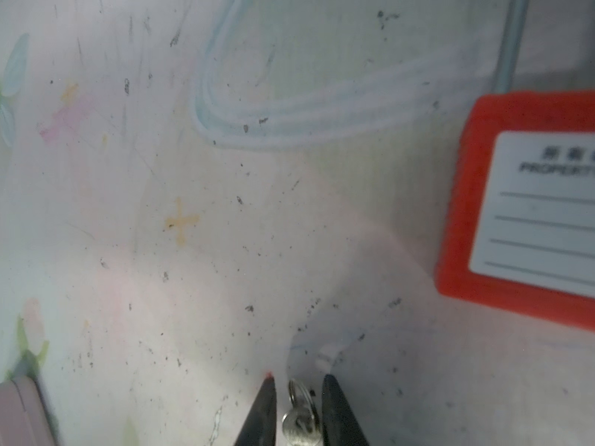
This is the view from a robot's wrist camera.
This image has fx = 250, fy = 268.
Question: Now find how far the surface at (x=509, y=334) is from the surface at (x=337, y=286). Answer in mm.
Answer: Approximately 52mm.

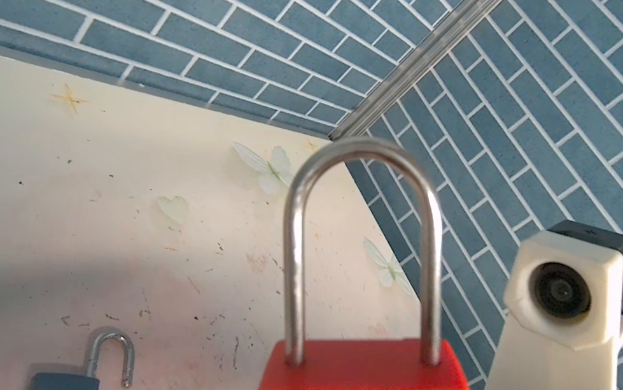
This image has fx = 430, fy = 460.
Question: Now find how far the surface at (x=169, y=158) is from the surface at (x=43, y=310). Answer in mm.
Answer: Approximately 202mm.

